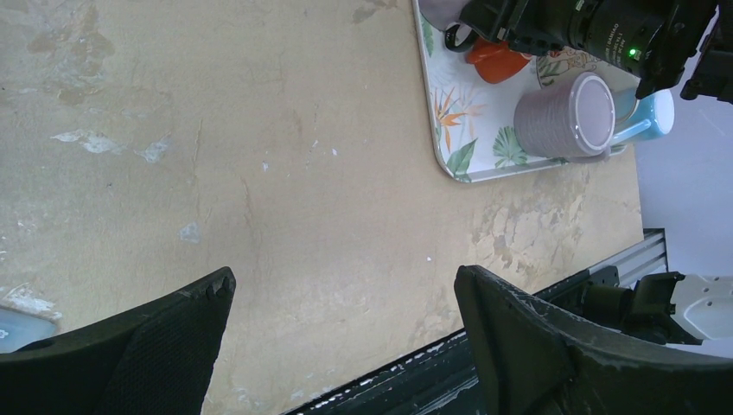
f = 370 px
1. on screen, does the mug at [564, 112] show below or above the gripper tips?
above
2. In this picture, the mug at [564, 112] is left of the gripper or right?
right
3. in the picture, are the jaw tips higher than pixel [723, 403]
yep
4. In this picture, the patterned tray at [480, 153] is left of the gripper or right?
right
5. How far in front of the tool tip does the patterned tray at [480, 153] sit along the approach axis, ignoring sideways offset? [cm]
29 centimetres
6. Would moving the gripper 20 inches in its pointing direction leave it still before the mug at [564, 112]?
nope
